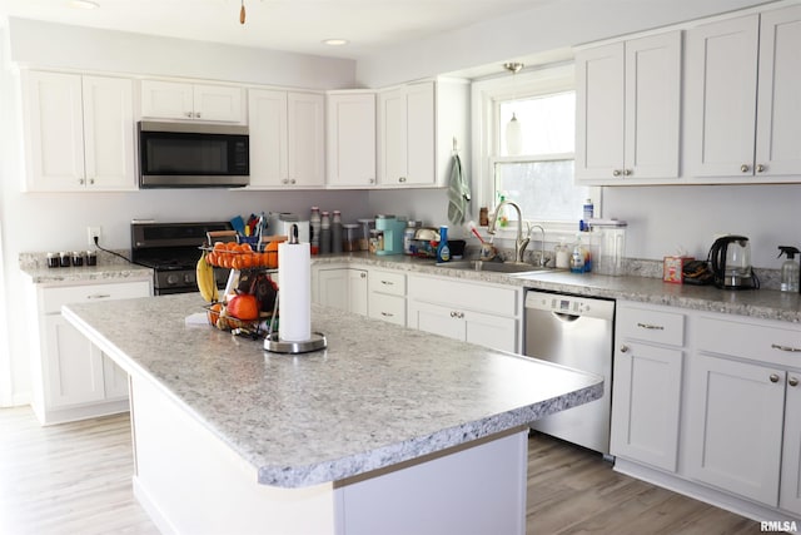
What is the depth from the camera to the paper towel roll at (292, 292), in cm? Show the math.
Edges: (294, 243), (295, 341)
Real size across the view ≈ 27.4 cm
Apparent size = √((295 - 294)² + (341 - 243)²) = 98 px
Focal length ≈ 680 px
Depth = focal length × real size / apparent size = 680 × 27.4 / 98 = 190.1 cm
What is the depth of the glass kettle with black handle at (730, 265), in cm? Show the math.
Edges: (733, 235), (733, 289)
Real size across the view ≈ 25.5 cm
Apparent size = 289 - 235 = 54 px
Depth = focal length × real size / apparent size = 680 × 25.5 / 54 = 321.1 cm
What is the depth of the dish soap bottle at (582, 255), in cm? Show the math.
Edges: (584, 232), (580, 273)
Real size across the view ≈ 23.9 cm
Apparent size = √((584 - 580)² + (273 - 232)²) = 41 px
Depth = focal length × real size / apparent size = 680 × 23.9 / 41 = 396.4 cm
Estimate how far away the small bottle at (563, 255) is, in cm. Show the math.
Edges: (563, 237), (563, 269)
Real size across the view ≈ 19.0 cm
Apparent size = 269 - 237 = 32 px
Depth = focal length × real size / apparent size = 680 × 19.0 / 32 = 403.8 cm
